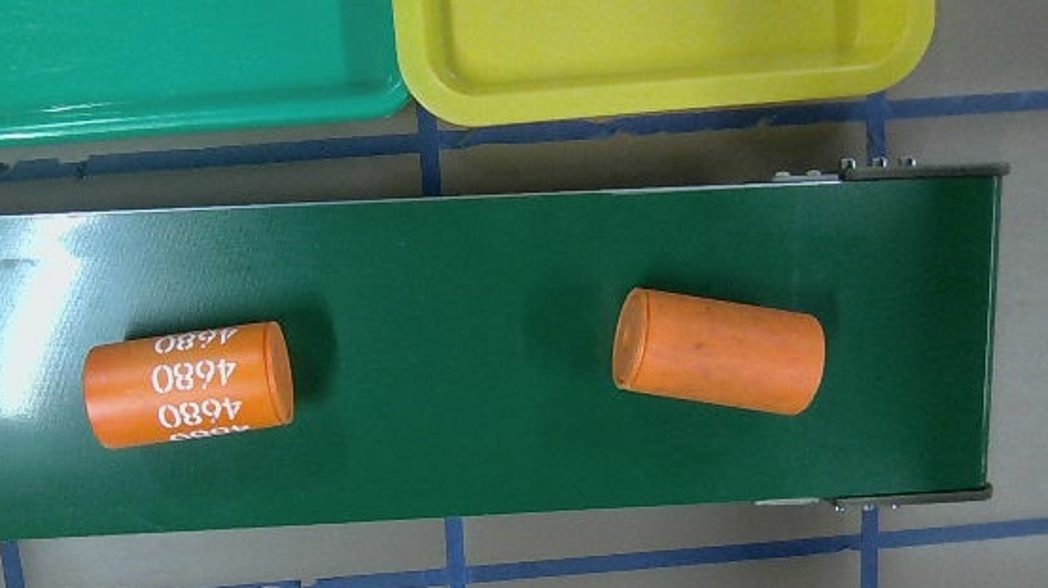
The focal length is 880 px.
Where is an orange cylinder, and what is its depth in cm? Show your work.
Location: (689, 348)
Edge pixels: (615, 336), (823, 368)
Apparent size = √((823 − 615)² + (368 − 336)²) = 210 px
Actual size ≈ 9.0 cm
Depth = focal length × actual size ÷ apparent size = 880 × 9.0 ÷ 210 = 37.7 cm
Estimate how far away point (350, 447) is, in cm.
41.1
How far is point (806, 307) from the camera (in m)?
0.410
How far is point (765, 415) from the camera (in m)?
0.417
